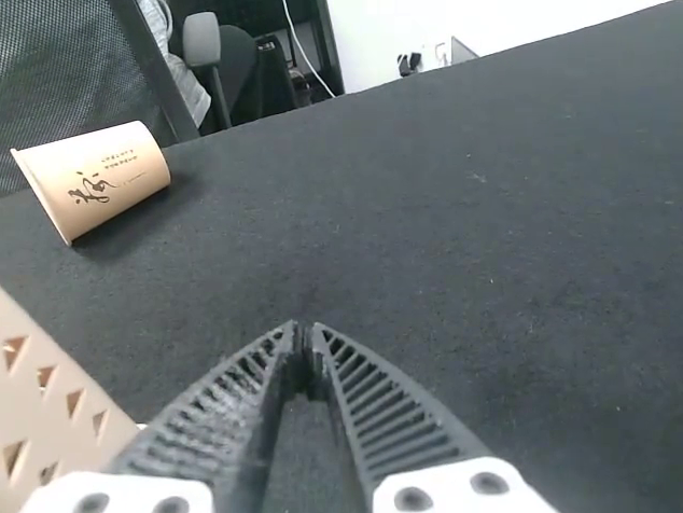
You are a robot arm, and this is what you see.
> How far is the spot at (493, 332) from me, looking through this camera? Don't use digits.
Twenty-two centimetres
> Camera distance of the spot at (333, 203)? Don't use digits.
Thirty centimetres
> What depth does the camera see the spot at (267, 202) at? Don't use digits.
Thirty-two centimetres
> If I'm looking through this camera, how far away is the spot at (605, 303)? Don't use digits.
Twenty-one centimetres
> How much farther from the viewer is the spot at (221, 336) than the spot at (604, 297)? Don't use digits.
Four centimetres
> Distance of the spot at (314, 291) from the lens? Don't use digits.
Twenty-six centimetres
